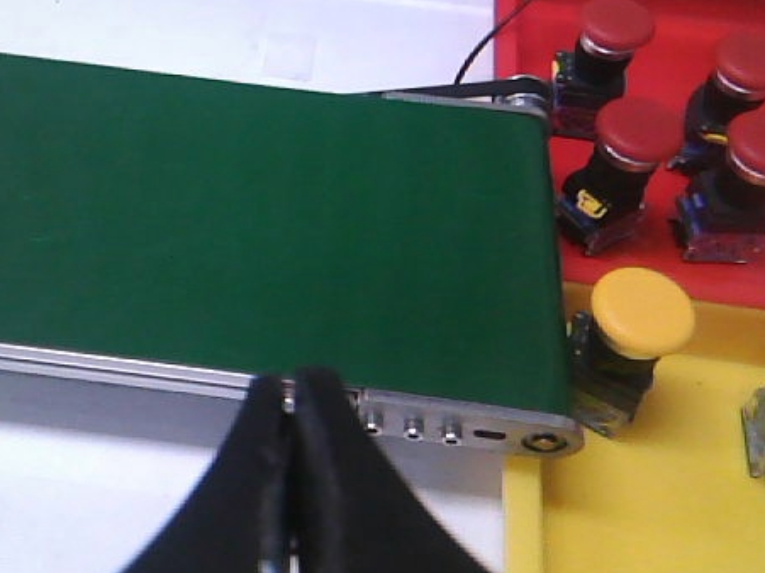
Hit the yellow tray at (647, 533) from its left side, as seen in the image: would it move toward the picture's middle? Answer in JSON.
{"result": "no"}

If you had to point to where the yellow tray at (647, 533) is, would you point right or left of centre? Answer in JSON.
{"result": "right"}

